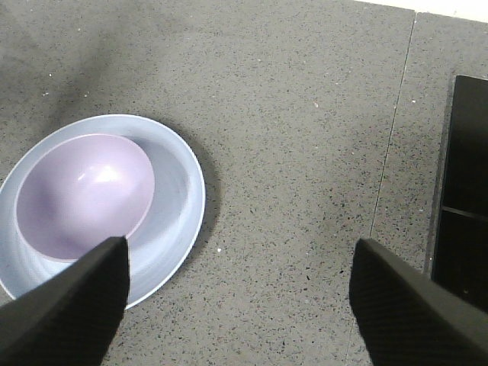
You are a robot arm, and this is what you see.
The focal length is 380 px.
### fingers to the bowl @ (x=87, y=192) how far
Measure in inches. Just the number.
13.6

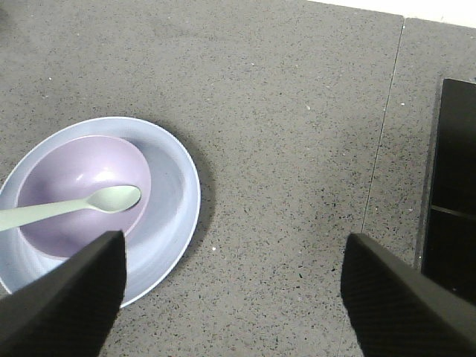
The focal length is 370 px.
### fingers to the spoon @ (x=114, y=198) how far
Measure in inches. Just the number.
12.5

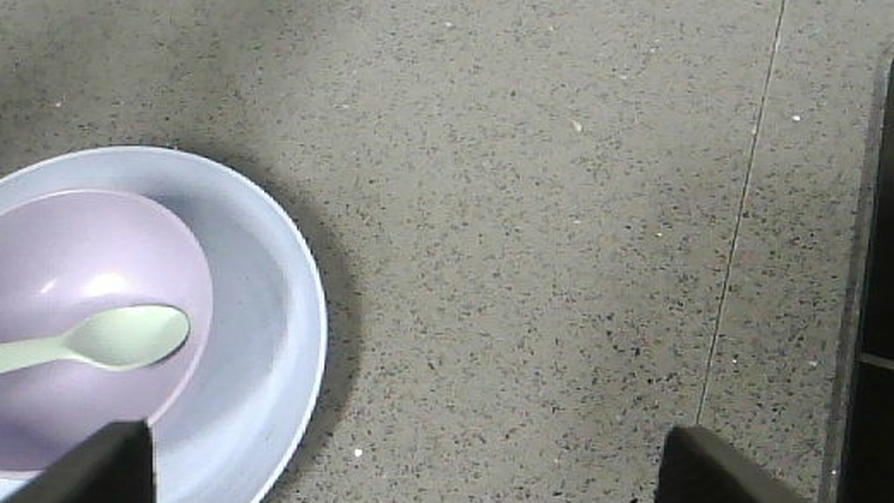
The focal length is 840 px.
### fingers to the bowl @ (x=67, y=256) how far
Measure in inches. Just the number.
13.9

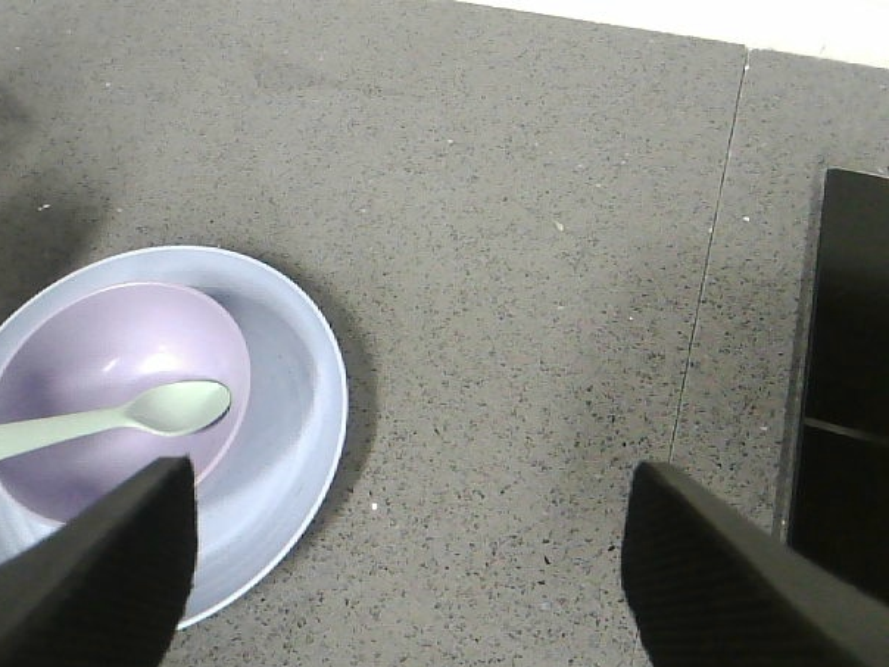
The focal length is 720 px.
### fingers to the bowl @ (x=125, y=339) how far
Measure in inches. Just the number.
13.9

